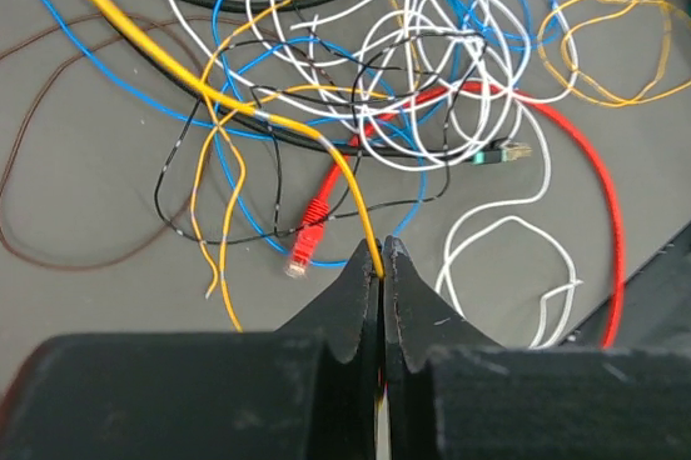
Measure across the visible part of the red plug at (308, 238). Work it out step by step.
Actual span ~ 4.6 cm
Opposite edges: (295, 277), (322, 199)
Apparent span = sqrt((322 - 295)**2 + (277 - 199)**2) = 83 px
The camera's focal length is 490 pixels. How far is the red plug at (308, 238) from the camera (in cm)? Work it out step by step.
Distance from the camera = focal length * actual span / apparent span = 490 * 4.6 / 83 = 27.2 cm
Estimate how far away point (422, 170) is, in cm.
29.9
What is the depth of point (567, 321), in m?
0.33
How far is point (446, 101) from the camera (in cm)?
31.6
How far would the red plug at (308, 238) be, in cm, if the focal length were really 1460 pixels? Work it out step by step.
Distance from the camera = focal length * actual span / apparent span = 1460 * 4.6 / 83 = 80.9 cm
